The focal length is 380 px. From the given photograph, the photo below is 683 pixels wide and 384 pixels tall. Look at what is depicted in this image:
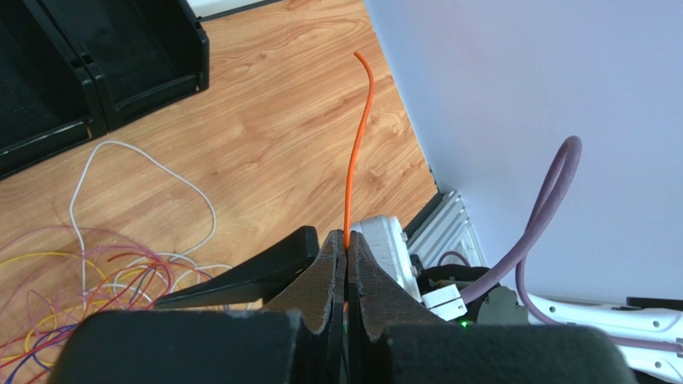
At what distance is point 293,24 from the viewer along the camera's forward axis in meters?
0.57

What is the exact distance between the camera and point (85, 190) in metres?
0.38

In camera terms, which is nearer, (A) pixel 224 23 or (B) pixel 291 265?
(B) pixel 291 265

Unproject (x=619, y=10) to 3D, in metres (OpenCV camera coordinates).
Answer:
(0.389, -0.253, 0.519)

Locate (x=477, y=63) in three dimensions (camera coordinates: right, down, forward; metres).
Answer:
(0.244, -0.230, 0.677)

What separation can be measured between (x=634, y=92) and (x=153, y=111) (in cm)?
65.7

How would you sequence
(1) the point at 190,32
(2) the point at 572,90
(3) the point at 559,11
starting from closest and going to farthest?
(1) the point at 190,32
(3) the point at 559,11
(2) the point at 572,90

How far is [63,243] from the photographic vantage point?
36.3cm

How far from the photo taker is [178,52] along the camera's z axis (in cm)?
41.9

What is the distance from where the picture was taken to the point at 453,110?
2.468ft

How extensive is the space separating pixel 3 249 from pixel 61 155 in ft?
0.31

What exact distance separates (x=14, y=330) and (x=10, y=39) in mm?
259

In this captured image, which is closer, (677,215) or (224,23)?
(224,23)

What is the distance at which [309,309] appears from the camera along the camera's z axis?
0.244 feet

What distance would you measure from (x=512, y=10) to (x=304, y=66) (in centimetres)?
34.6

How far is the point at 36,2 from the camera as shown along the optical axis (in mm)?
299

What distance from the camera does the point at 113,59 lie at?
15.75 inches

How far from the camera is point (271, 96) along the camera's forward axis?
53.6cm

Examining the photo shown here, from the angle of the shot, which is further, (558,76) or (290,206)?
(558,76)

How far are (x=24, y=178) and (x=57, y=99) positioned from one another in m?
0.08

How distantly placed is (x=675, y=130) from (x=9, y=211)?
825 mm

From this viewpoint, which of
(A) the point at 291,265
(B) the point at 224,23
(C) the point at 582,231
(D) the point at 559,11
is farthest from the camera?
(C) the point at 582,231

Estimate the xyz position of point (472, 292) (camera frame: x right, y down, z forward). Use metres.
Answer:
(0.084, 0.065, 0.243)
